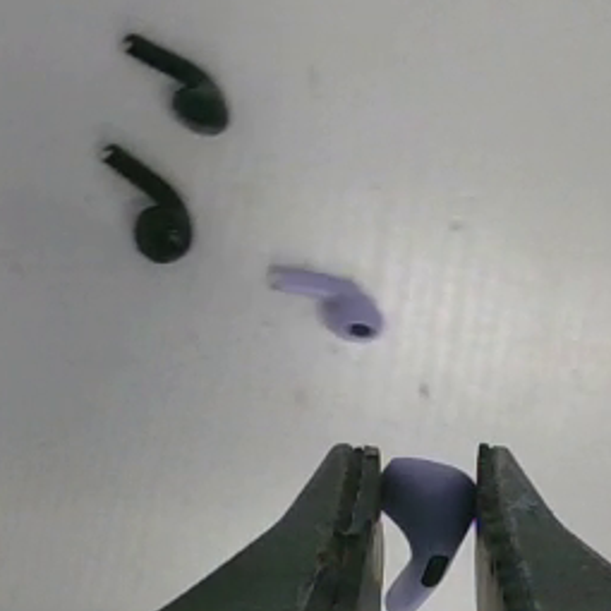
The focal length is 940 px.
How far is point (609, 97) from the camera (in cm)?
26.6
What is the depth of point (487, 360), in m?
0.27
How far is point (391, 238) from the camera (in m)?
0.26
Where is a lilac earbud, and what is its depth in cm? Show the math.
Location: (351, 315)
Opposite edges: (289, 266), (377, 332)
Span in pixels = √((377 − 289)² + (332 − 266)²) = 110 px
Actual span ≈ 3.0 cm
Distance from the camera = focal length × actual span ÷ span in pixels = 940 × 3.0 ÷ 110 = 25.6 cm
